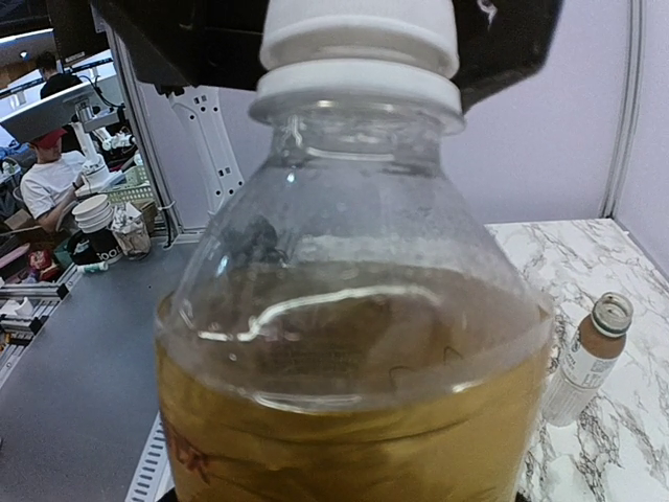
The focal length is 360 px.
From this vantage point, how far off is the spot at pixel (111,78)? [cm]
Estimated at 70.2cm.
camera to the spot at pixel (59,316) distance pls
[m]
Roughly 0.588m from the viewpoint.
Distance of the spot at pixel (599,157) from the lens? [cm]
It's 61.4cm away.
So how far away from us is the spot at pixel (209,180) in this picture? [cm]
Looks like 46.1cm.
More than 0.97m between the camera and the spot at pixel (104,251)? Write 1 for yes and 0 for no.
0
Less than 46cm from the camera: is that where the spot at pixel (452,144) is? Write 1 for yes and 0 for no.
0
